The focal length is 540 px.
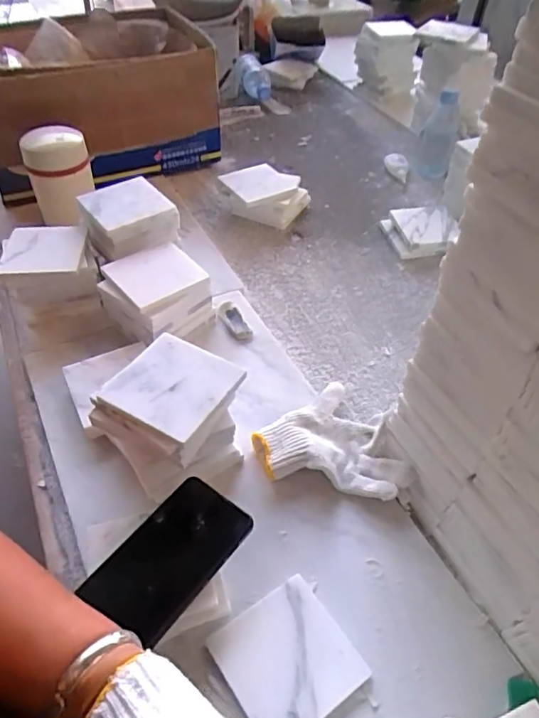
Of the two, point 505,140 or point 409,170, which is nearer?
point 505,140

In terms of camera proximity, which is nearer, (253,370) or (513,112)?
(513,112)

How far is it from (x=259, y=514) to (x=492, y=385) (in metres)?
0.266

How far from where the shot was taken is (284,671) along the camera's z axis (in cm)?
43.7

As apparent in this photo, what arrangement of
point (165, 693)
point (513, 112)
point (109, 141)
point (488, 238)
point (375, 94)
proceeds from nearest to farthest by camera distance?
point (165, 693)
point (513, 112)
point (488, 238)
point (109, 141)
point (375, 94)

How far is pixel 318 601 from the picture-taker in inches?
19.01

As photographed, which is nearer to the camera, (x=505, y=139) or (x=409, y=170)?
(x=505, y=139)

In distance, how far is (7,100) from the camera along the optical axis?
82.7 cm

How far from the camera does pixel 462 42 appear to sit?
1.016m

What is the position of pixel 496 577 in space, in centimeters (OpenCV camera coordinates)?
(20.2, 19.5, 47.7)

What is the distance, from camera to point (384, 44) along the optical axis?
3.941ft

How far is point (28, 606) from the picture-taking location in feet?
0.990

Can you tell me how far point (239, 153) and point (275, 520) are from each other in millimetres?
852

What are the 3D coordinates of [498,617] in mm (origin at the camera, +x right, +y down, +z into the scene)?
(202, 229, 474)

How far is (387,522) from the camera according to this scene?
54.8 cm

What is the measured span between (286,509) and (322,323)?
30.0 cm

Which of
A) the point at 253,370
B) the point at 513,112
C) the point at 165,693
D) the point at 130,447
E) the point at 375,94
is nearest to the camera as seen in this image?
the point at 165,693

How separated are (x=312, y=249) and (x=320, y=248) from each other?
0.013 metres

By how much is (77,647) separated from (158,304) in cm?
40.5

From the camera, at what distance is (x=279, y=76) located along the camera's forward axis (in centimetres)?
128.9

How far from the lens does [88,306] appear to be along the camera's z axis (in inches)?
29.25

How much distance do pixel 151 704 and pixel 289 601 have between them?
0.748 ft

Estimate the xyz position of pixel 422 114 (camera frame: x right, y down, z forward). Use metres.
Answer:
(0.343, -0.550, 1.206)
